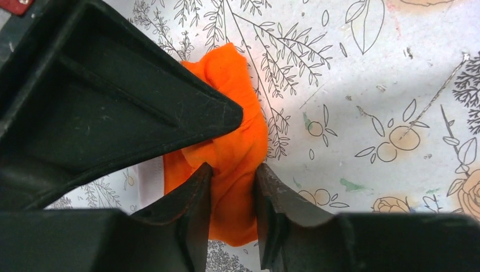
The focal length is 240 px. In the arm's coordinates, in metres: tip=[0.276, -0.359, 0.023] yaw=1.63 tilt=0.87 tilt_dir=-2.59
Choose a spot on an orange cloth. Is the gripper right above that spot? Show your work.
Orange cloth: pixel (234, 153)
Going straight down, the gripper lands at: (237, 169)
Gap right in the image ≈ 0.008 m
Gap up in the image ≈ 0.014 m
Image right, in the arm's axes = (cos(yaw), sin(yaw)) = (cos(1.63), sin(1.63)) = (-0.059, 0.998)
Image up, in the arm's axes = (-sin(yaw), cos(yaw)) = (-0.998, -0.059)
Move = gap right * image right + gap up * image up = 0.008 * (-0.059, 0.998) + 0.014 * (-0.998, -0.059) = (-0.014, 0.007) m
Target = tip + move = (0.276, -0.359) + (-0.014, 0.007) = (0.262, -0.352) m
Distance to move = sqrt((-0.014)^2 + 0.007^2) = 0.016 m
Lined up (within 0.02 m)? 0.016 < 0.02, so yes
